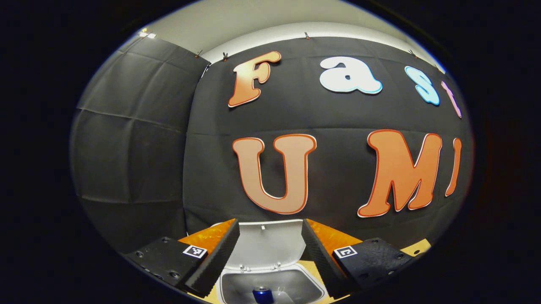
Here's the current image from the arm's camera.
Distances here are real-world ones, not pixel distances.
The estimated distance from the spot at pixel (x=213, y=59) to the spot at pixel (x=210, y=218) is 1.247 m.
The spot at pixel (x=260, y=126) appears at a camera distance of 0.518 m.
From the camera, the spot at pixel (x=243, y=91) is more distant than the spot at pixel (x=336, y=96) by 0.169 m.
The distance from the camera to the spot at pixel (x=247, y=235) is 0.206 m.
